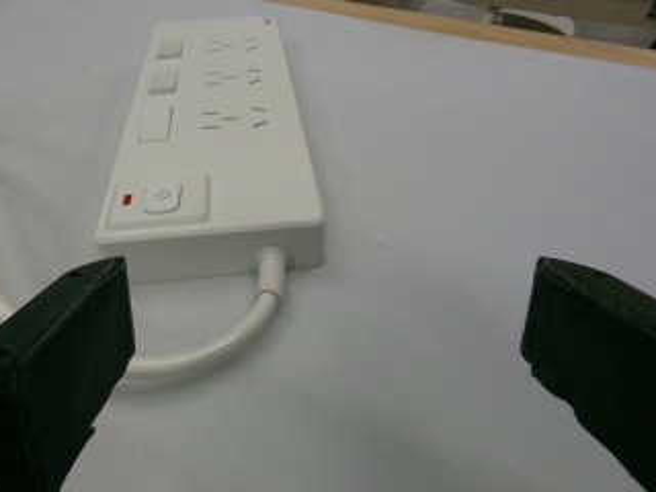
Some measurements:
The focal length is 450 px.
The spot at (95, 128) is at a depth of 9.7 inches.
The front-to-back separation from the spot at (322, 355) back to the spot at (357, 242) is 1.5 inches.
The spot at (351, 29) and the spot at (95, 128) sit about 8.4 inches from each other.
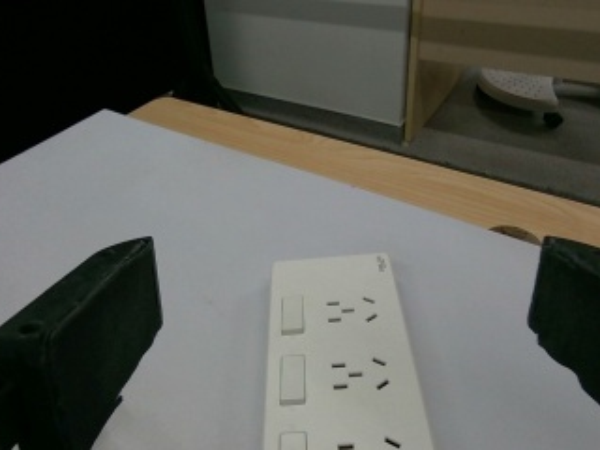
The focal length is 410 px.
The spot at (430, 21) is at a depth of 50.1 inches.
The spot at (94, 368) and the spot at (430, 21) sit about 57.0 inches from each other.
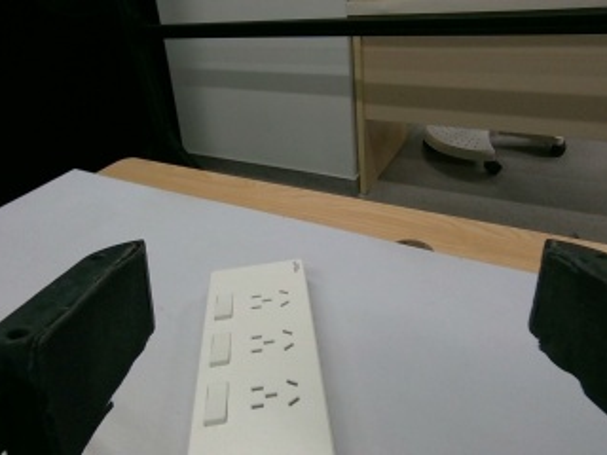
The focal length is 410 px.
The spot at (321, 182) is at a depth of 67.3 inches.
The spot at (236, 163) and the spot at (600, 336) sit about 73.2 inches from each other.
